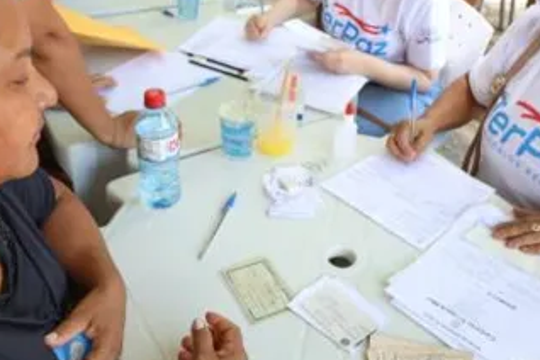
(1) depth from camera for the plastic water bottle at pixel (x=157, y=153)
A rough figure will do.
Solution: The image puts the plastic water bottle at pixel (x=157, y=153) at a depth of 1.2 meters.
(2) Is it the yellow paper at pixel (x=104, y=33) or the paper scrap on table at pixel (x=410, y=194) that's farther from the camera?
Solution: Seen from the camera, of the yellow paper at pixel (x=104, y=33) and the paper scrap on table at pixel (x=410, y=194) the further one is the yellow paper.
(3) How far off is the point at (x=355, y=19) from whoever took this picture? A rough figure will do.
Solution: From where the picture was taken, the point at (x=355, y=19) is about 1.9 meters away.
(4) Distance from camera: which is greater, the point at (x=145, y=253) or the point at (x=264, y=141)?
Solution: As for the point at (x=145, y=253) and the point at (x=264, y=141), the farther away is the point at (x=264, y=141).
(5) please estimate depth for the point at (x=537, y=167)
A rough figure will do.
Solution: The point at (x=537, y=167) appears at a camera distance of 1.3 meters.
